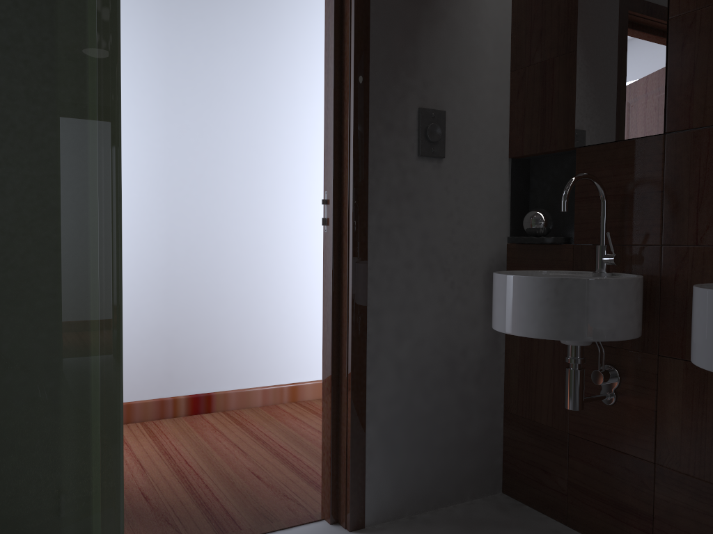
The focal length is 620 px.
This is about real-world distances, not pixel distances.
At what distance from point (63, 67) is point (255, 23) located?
109 inches

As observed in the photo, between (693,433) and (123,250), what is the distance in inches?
103

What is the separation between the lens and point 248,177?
11.3 ft

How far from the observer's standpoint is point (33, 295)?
88 cm

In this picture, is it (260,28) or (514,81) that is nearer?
(514,81)

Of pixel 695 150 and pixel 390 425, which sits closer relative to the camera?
pixel 695 150

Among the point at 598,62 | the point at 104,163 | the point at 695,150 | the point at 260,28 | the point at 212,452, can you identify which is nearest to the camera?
the point at 104,163

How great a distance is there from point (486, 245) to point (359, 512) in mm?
1032

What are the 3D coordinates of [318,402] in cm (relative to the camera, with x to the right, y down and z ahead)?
(-22, 80, 362)

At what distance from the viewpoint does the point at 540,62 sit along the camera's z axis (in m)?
2.16

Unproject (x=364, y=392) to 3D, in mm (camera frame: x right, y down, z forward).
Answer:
(26, 414, 2034)

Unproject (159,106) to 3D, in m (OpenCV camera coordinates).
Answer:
(-1.02, -0.84, 3.21)

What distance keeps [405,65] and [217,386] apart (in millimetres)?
2120

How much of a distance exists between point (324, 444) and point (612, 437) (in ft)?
3.04

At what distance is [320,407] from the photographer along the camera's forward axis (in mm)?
3515

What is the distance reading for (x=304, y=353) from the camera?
3.67 m

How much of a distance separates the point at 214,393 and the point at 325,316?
61.3 inches

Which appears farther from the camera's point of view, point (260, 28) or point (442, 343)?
point (260, 28)

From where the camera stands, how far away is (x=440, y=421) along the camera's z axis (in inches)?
86.5

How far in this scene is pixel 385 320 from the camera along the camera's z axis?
2064 mm

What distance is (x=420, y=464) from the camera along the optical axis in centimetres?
216

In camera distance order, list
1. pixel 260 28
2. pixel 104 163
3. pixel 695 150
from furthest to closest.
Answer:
pixel 260 28 → pixel 695 150 → pixel 104 163

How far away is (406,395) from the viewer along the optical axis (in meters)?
2.12
